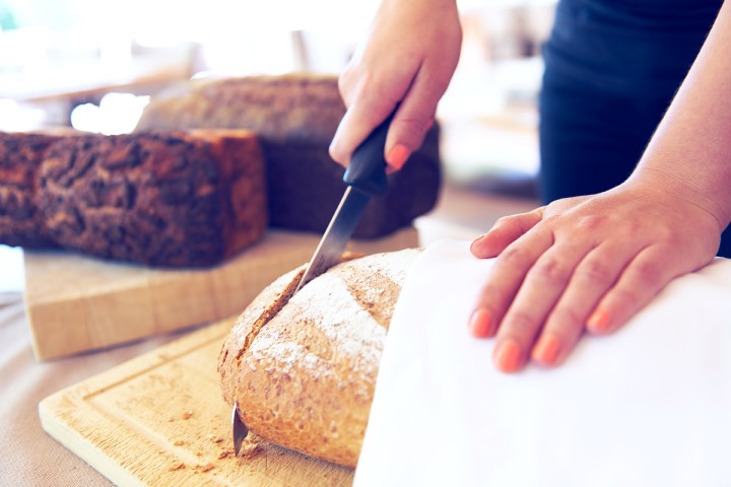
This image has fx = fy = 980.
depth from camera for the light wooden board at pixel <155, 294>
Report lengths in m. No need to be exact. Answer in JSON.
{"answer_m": 0.86}
